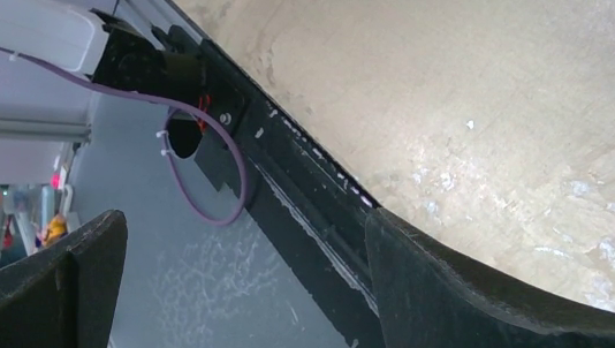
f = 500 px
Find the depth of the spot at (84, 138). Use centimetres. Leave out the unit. 86.2
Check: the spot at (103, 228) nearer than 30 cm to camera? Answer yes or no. yes
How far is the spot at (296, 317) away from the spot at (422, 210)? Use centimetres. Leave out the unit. 17.1
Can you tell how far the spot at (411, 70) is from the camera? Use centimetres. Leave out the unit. 40.8
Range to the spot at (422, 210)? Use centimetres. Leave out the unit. 40.2
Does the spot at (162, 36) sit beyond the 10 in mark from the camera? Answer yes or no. yes
